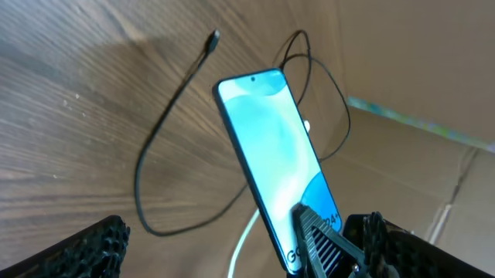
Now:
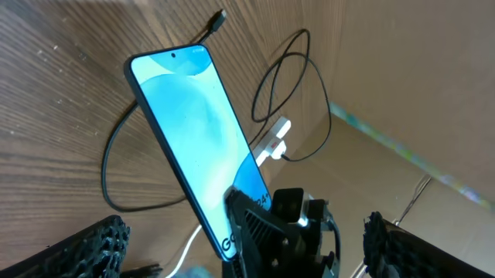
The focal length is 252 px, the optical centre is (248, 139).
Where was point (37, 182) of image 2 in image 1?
[82, 218]
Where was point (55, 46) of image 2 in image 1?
[76, 95]
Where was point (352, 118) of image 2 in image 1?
[374, 107]
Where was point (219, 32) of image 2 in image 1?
[216, 52]
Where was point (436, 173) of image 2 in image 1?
[481, 144]
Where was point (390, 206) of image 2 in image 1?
[436, 190]
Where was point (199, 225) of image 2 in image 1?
[239, 242]
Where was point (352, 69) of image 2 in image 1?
[360, 57]
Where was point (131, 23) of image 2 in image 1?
[136, 61]
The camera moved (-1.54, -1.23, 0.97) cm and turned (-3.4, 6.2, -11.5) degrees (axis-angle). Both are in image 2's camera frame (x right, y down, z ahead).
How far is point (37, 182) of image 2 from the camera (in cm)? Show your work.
Same point in image 1: (82, 218)
Lens distortion: small
With the camera's turn undone = (82, 218) rotated by (3.4, -6.2, 11.5) degrees = (30, 168)
Parallax in y = 168 - 182 = -14 px
Pixels from centre = 168 - 139 = 29 px
Depth = (focal length * move down - pixels from centre * move ahead) / parallax = (252 * (-1.23) - 29 * 0.97) / (-14) = (-309.96 - 28.13) / (-14) = -338.09 / (-14) = 24.1 cm
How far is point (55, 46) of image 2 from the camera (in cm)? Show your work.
Same point in image 1: (76, 95)
Lens distortion: small
With the camera's turn undone = (76, 95) rotated by (3.4, -6.2, 11.5) degrees = (45, 35)
Parallax in y = 35 - 46 = -11 px
Pixels from centre = 35 - 139 = -104 px
Depth = (focal length * move down - pixels from centre * move ahead) / parallax = (252 * (-1.23) - (-104) * 0.97) / (-11) = (-309.96 - (-100.88)) / (-11) = -209.08 / (-11) = 19.0 cm
